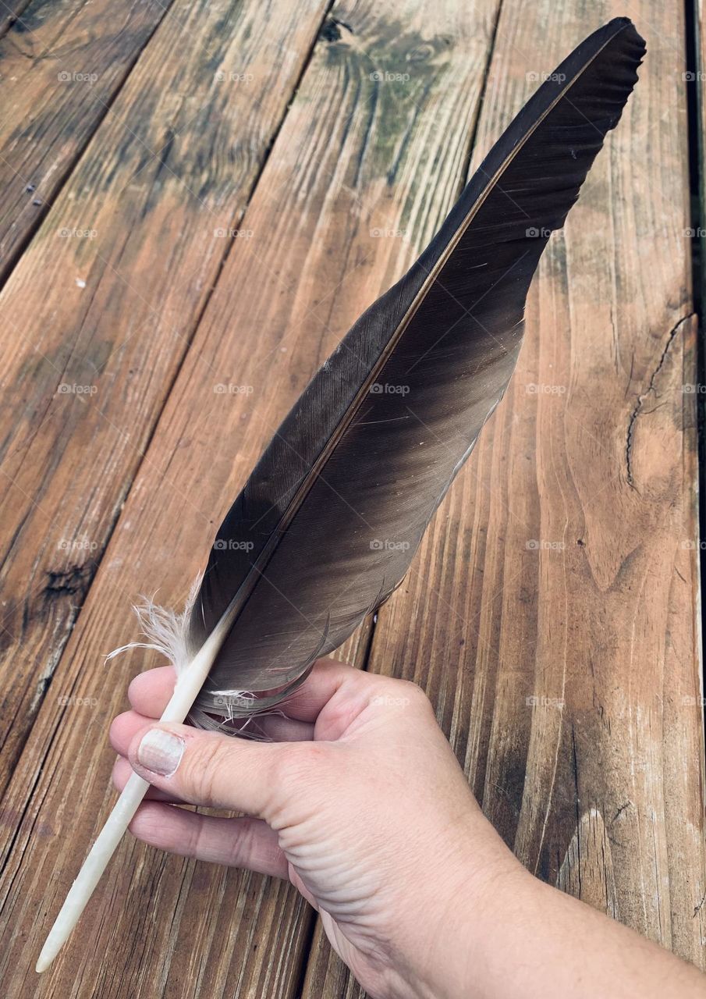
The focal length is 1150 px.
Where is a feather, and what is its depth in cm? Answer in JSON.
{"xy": [380, 431], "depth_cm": 36.4}
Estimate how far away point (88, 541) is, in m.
0.41
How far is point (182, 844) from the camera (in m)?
0.35
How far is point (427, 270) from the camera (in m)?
0.36
